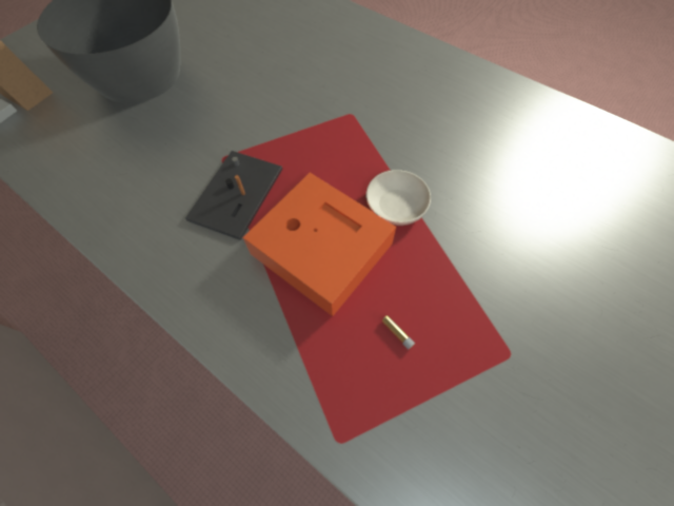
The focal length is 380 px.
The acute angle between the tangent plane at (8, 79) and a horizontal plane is 60°.
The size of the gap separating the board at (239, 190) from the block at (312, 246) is 2.5 centimetres.
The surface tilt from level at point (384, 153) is 1°.
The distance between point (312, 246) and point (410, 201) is 16.5 centimetres.
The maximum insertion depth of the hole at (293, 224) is 1.5 centimetres.
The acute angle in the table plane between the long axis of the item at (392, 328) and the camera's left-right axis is 49°.
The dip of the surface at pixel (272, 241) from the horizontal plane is 0°.
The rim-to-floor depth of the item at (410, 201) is 2.1 centimetres.
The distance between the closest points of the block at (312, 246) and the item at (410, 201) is 1.2 centimetres.
